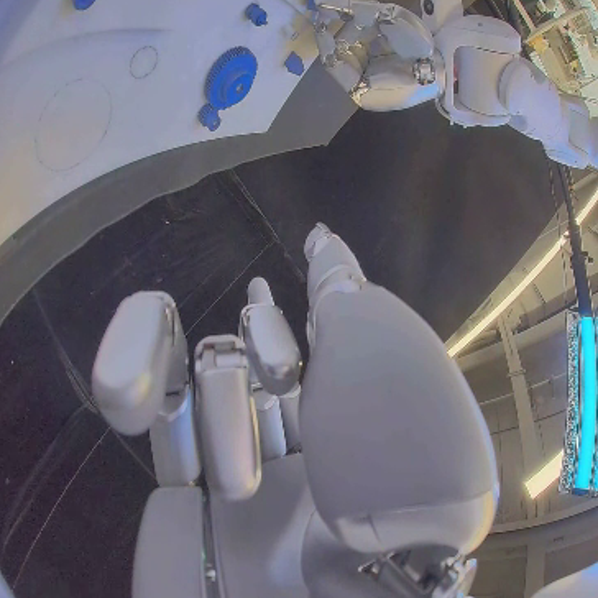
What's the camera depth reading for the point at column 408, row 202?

0.857m.

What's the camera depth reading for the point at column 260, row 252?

0.930m.

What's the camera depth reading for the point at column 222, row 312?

0.790m.

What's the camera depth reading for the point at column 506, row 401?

1.744m.

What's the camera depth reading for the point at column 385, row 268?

0.991m.

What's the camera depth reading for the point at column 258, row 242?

0.932m.

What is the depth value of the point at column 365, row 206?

0.885m.

